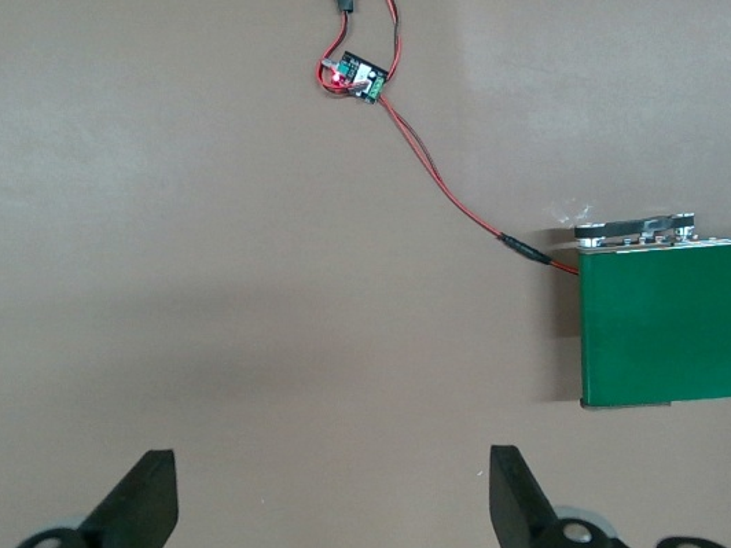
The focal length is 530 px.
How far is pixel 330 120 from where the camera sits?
0.544 m

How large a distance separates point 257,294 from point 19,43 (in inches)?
14.08

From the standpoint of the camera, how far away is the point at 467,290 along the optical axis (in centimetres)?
56.7

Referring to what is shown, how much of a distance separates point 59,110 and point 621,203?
1.952ft

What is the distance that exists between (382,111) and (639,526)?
542mm

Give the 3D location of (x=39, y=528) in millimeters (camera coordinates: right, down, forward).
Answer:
(-385, 299, 634)

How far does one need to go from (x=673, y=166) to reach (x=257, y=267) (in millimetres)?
445

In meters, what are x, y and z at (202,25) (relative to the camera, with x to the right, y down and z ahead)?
(-0.166, -0.253, 0.533)

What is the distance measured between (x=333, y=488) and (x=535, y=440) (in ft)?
0.765

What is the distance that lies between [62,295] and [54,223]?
0.264ft

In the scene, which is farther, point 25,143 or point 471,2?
point 25,143

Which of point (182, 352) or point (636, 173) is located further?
point (182, 352)

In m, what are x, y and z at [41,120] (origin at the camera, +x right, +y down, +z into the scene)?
(-0.342, -0.163, 0.555)

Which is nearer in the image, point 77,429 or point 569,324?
point 569,324

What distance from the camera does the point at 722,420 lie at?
57.9cm

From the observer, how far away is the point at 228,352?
589 millimetres

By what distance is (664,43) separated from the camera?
1.696 feet

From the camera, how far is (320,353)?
23.04 inches

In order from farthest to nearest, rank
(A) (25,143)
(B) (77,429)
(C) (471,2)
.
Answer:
1. (B) (77,429)
2. (A) (25,143)
3. (C) (471,2)

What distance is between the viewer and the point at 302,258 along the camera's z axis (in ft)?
1.866

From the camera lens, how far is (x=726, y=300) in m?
0.485

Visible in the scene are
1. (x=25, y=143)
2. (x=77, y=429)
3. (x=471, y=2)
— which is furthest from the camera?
(x=77, y=429)

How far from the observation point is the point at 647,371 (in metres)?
0.499
